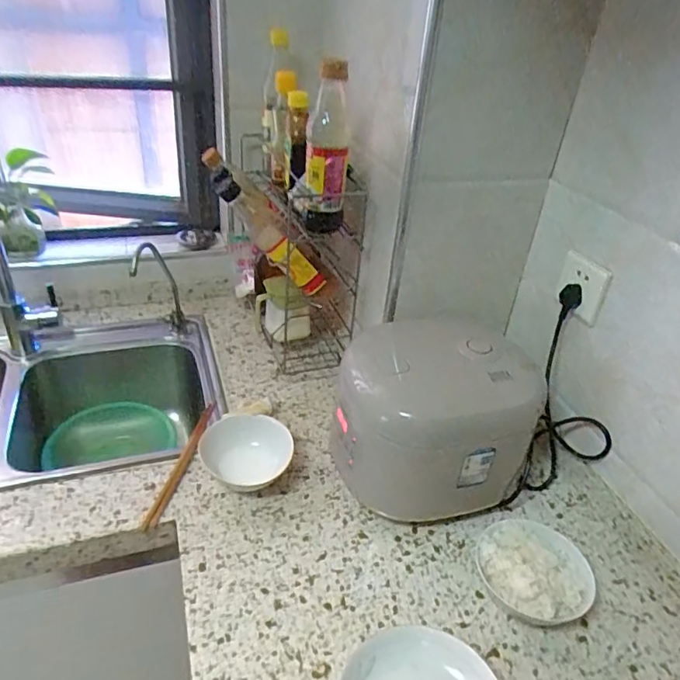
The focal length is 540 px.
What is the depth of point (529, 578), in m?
0.63
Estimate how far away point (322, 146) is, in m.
0.76
